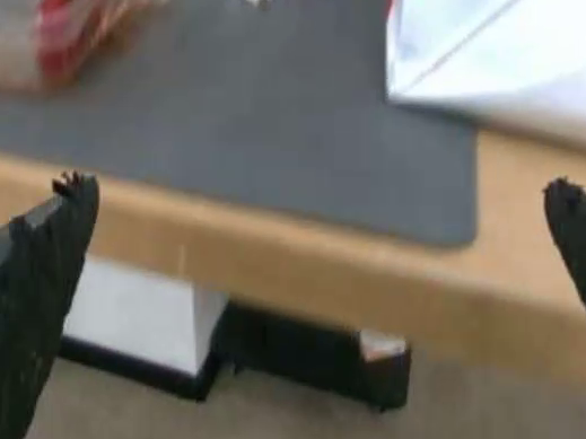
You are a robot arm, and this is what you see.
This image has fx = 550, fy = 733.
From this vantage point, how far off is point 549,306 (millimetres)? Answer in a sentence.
The z-distance from the camera to point 549,306 is 177 mm.
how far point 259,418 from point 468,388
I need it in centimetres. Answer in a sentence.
The distance separating point 259,418 and point 468,388 is roughly 49.4 cm.
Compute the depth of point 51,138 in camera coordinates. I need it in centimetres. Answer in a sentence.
Point 51,138 has a depth from the camera of 24.0 cm.
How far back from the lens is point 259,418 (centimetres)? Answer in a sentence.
Point 259,418 appears at a camera distance of 121.4 cm.
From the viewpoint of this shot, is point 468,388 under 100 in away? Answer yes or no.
Yes.
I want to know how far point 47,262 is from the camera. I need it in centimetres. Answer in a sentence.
The depth of point 47,262 is 9.8 cm.
